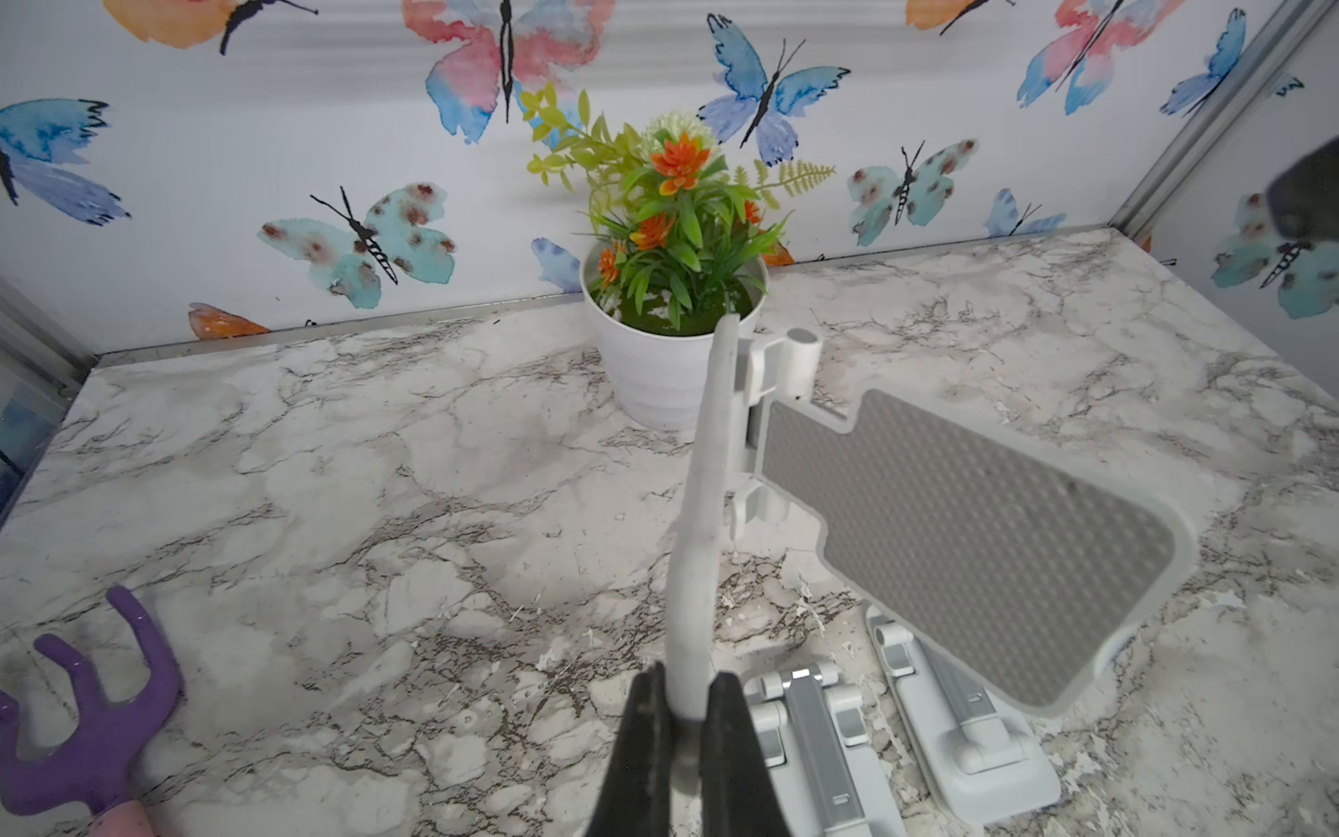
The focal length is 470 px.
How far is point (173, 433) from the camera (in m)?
0.360
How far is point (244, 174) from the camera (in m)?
0.355
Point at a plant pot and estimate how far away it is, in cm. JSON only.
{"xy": [653, 364], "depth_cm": 30.7}
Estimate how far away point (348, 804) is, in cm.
24.4
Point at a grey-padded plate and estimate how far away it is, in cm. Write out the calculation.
Position in the image: (1001, 547)
Edges: (885, 611), (1015, 432)
Apparent size = sqrt((1015 - 885)^2 + (611 - 432)^2) = 221 px
Real size: about 4.1 cm
Distance from the camera = focal length * real size / apparent size = 470 * 4.1 / 221 = 8.7 cm
